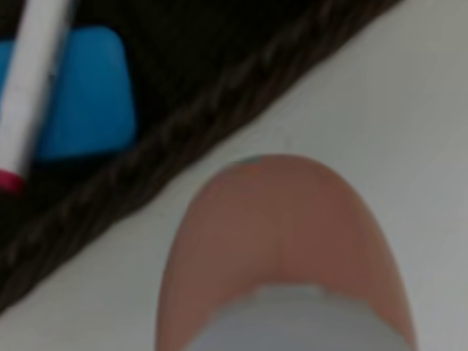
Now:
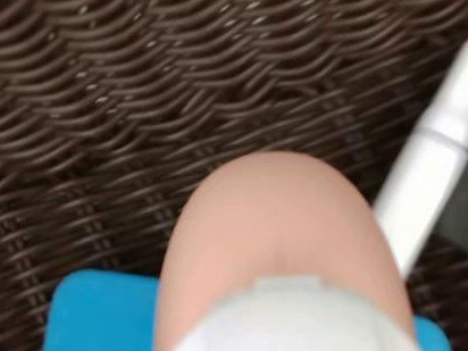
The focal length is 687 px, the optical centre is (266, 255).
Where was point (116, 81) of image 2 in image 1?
out of view
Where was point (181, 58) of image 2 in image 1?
out of view
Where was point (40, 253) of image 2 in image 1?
out of view
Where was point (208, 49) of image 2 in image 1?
out of view
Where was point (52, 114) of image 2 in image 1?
out of view
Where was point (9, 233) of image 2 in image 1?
out of view
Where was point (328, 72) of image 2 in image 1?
out of view
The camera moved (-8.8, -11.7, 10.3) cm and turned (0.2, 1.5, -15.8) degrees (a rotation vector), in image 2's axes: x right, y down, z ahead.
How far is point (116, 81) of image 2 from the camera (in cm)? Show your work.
In image 1: out of view, so can't triangulate
Depth ≈ 17.8 cm
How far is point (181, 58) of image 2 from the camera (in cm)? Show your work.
In image 1: out of view, so can't triangulate
Depth ≈ 17.9 cm
